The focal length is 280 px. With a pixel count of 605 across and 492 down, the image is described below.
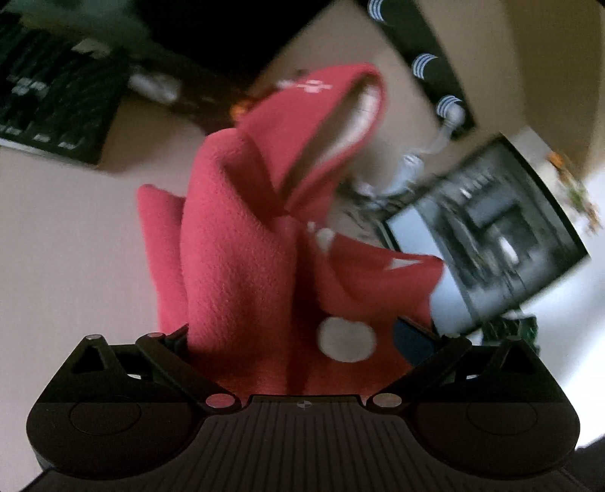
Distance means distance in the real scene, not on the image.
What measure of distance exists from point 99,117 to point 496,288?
0.690 metres

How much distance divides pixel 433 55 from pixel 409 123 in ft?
0.575

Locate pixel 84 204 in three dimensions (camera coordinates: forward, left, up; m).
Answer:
(0.177, 0.181, 0.040)

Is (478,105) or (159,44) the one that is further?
(478,105)

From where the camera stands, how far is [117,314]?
16.4 centimetres

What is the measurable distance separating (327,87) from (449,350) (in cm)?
27.1

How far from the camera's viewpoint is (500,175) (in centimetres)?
50.6

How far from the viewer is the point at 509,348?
74 millimetres

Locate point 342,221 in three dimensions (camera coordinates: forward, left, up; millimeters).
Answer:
(558, -73, 65)

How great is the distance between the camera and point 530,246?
1.468 feet

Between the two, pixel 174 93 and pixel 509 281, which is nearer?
pixel 174 93

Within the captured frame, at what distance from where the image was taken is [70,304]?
0.452 feet

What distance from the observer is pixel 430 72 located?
1.313ft

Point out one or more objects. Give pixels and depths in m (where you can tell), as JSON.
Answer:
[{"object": "monitor", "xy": [492, 235], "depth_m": 0.515}, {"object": "keyboard", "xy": [53, 102]}]

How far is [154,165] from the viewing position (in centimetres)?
26.1

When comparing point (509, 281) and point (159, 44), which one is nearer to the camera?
point (159, 44)

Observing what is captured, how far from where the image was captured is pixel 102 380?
5.7 centimetres

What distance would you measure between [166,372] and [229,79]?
0.956 ft
